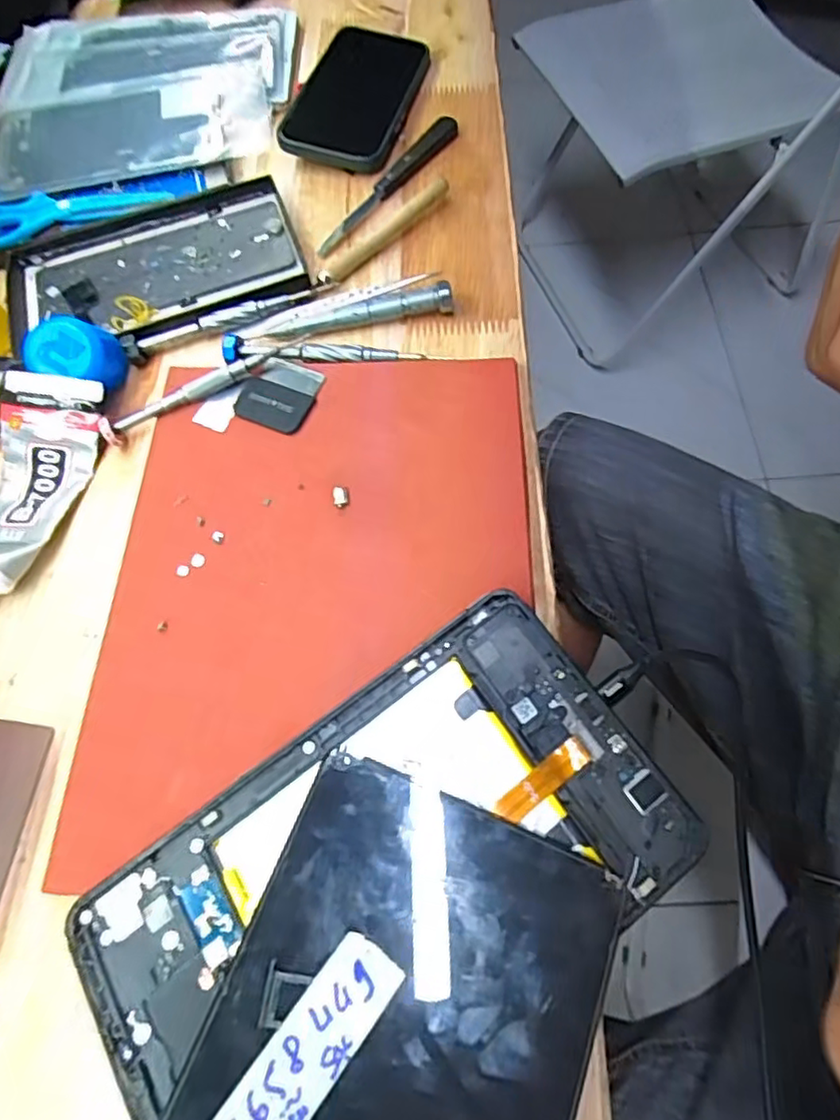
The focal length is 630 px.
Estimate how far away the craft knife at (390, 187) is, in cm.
42.2
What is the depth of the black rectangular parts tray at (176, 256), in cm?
39.1
